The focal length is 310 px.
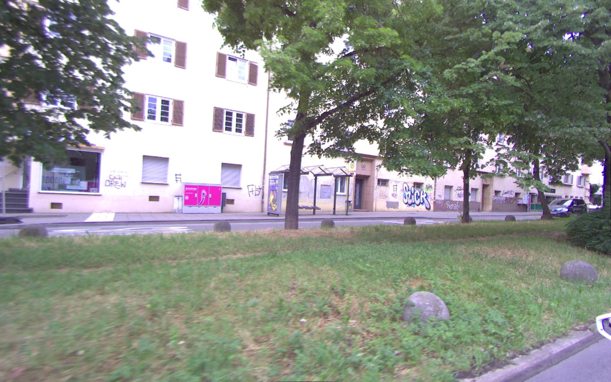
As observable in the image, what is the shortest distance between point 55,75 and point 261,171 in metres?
14.2

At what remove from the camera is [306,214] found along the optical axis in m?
16.8

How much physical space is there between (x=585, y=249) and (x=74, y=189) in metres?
18.8

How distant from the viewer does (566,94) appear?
20.8 ft

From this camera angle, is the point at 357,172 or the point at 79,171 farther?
the point at 357,172

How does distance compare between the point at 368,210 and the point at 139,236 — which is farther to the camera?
the point at 368,210

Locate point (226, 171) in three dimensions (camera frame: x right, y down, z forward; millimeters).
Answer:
(-4774, -1232, 18427)

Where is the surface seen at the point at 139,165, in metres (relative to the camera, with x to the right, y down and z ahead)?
(-8.53, -1.38, 15.89)

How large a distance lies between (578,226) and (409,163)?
587 centimetres

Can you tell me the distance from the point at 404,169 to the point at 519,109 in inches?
124

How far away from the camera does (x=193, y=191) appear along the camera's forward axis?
1671 centimetres

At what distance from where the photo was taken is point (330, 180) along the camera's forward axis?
2187 centimetres

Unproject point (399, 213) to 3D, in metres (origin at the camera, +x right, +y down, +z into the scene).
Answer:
(6.67, 1.39, 22.90)

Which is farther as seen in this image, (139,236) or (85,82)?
(139,236)

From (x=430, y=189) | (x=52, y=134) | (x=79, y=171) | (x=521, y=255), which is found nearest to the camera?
(x=52, y=134)

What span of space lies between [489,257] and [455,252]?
613 millimetres

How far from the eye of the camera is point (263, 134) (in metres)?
19.2

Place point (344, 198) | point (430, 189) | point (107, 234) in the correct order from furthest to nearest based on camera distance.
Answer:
1. point (430, 189)
2. point (344, 198)
3. point (107, 234)

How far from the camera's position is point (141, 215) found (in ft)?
40.4

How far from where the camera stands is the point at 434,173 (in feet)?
21.3

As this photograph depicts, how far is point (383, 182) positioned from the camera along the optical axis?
2515 centimetres

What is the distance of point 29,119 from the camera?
423 centimetres

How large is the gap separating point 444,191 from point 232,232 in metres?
26.4
